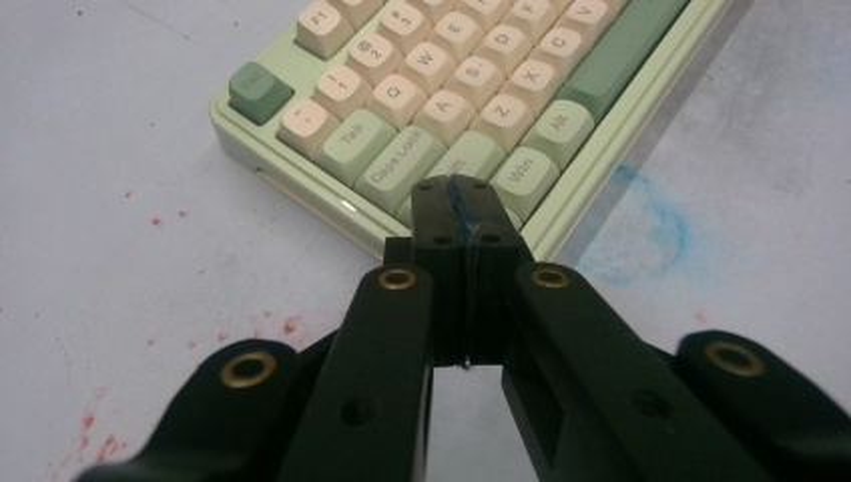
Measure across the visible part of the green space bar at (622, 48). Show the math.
True span ≈ 1.7 cm
Edge pixels: (604, 34), (641, 62)
Apparent span = √((641 − 604)² + (62 − 34)²) = 46 px
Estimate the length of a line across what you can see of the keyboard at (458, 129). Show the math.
True span ≈ 16.0 cm
Edge pixels: (215, 129), (639, 129)
Apparent span = 639 − 215 = 424 px
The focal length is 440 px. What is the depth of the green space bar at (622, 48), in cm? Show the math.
Distance from the camera = focal length × true span / apparent span = 440 × 1.7 / 46 = 16.3 cm
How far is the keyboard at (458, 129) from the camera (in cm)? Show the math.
Distance from the camera = focal length × true span / apparent span = 440 × 16.0 / 424 = 16.6 cm
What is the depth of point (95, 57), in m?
0.239
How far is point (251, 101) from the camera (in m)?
0.160
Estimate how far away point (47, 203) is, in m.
0.201
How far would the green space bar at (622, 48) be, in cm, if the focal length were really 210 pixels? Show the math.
Distance from the camera = focal length × true span / apparent span = 210 × 1.7 / 46 = 7.8 cm
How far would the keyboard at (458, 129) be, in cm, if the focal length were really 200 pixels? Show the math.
Distance from the camera = focal length × true span / apparent span = 200 × 16.0 / 424 = 7.5 cm
